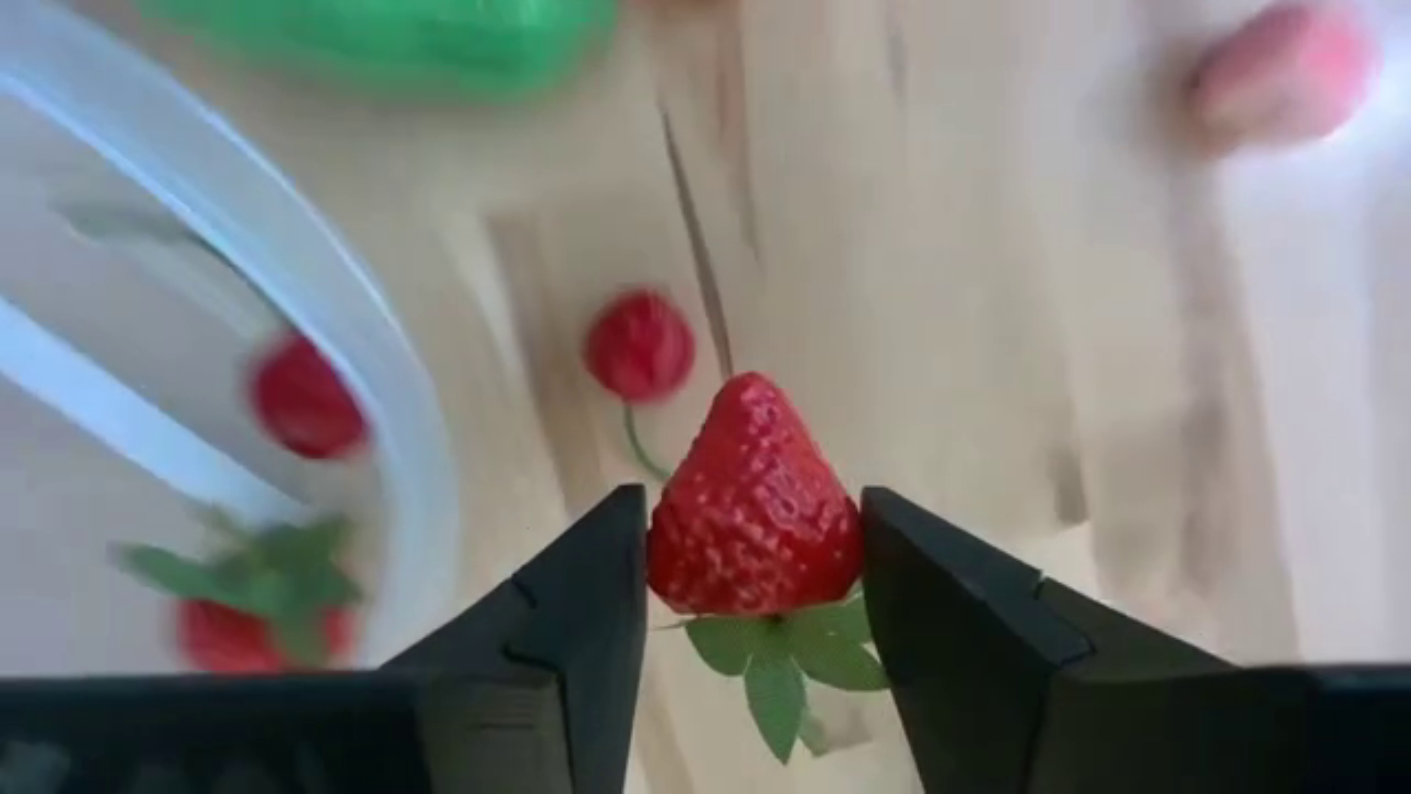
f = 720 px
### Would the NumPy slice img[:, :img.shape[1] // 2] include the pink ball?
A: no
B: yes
A

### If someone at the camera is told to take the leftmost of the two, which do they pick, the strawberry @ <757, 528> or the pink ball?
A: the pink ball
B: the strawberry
B

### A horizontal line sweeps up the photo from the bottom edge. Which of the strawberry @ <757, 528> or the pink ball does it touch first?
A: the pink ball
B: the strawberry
B

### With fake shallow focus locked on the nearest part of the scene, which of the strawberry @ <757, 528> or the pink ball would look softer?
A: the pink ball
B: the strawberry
A

